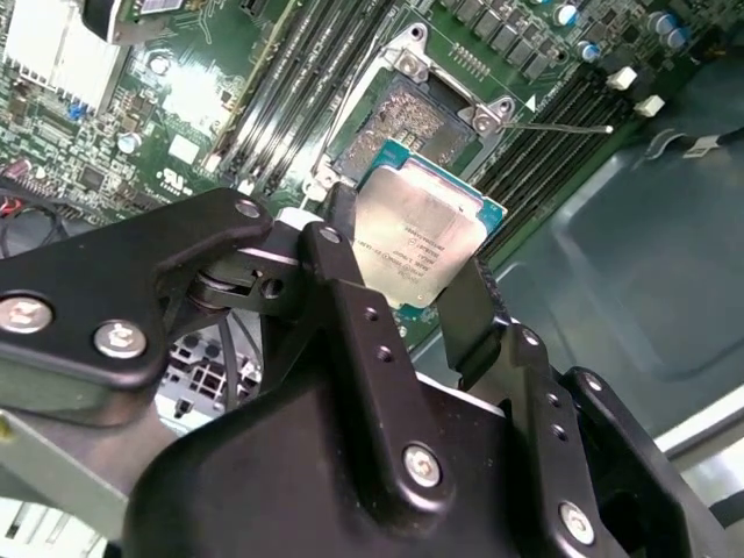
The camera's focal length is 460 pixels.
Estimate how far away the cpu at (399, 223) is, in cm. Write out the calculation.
True span ≈ 4.3 cm
Edge pixels: (357, 196), (464, 264)
Span in pixels = √((464 - 357)² + (264 - 196)²) = 127 px
Depth = focal length × true span / span in pixels = 460 × 4.3 / 127 = 15.6 cm
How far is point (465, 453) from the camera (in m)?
0.080
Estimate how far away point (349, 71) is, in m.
0.221
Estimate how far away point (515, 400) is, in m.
0.098
